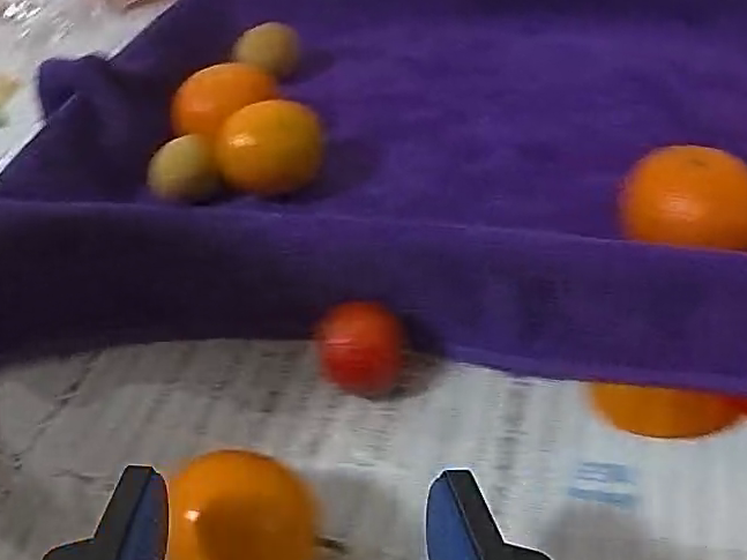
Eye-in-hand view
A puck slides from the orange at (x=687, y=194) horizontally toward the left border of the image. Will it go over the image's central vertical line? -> yes
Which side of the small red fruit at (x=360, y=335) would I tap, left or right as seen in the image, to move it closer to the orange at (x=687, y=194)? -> left
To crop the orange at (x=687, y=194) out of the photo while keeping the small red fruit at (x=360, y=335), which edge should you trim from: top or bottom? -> top
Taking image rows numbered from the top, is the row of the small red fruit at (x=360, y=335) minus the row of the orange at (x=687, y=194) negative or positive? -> positive
